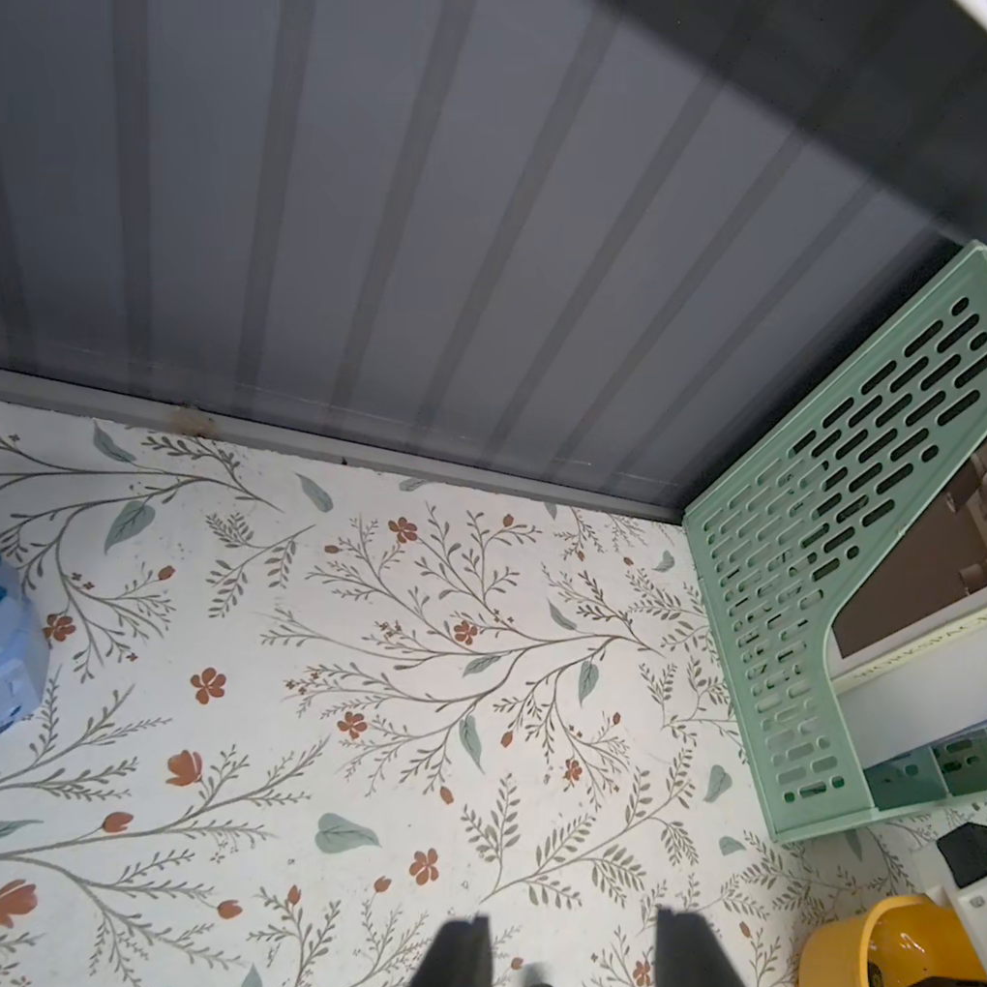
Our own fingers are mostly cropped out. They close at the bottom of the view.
Question: The green organiser at x=826, y=493 sits on which side of the fingers, left or right? Reply in plain English.
Answer: Measured against the claw, the green organiser at x=826, y=493 lies right.

Question: please estimate depth for the green organiser at x=826, y=493
Measure in centimeters. Reply in plain English.
Answer: The photo places the green organiser at x=826, y=493 at a depth of 43cm.

